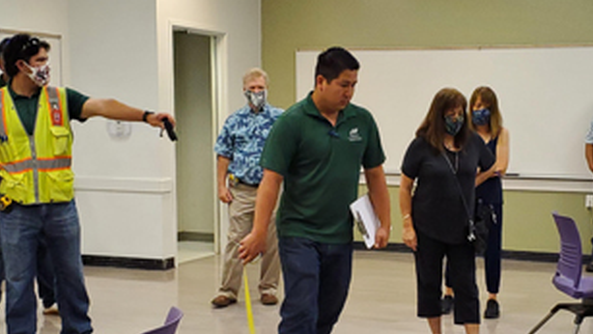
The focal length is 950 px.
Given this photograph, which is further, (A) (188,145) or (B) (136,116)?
(A) (188,145)

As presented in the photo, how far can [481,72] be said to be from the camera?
9.45m

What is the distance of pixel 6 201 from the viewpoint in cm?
517

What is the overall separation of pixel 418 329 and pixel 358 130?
2485 mm

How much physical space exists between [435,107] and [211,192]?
5.62 m

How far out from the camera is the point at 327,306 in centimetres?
430

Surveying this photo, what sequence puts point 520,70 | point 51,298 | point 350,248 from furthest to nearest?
1. point 520,70
2. point 51,298
3. point 350,248

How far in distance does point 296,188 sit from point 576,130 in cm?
565

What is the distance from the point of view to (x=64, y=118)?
17.1 ft

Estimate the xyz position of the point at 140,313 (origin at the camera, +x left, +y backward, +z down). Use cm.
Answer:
(110, -685, 105)

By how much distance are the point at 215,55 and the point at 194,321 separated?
389 cm

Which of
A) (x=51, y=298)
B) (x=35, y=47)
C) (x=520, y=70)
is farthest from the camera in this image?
(x=520, y=70)

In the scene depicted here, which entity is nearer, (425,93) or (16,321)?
(16,321)

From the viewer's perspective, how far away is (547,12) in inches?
361

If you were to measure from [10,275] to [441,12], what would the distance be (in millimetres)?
5762

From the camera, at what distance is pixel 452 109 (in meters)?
5.08

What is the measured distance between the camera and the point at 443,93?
5.07 meters

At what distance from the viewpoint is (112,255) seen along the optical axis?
897 centimetres

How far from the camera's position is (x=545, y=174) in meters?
9.24

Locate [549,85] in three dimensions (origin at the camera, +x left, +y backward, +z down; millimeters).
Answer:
(-2467, -9170, -794)

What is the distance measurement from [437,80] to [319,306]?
18.7 feet

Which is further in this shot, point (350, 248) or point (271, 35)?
point (271, 35)

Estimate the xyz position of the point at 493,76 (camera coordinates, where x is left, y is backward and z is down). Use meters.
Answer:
(-1.96, -9.41, -0.90)
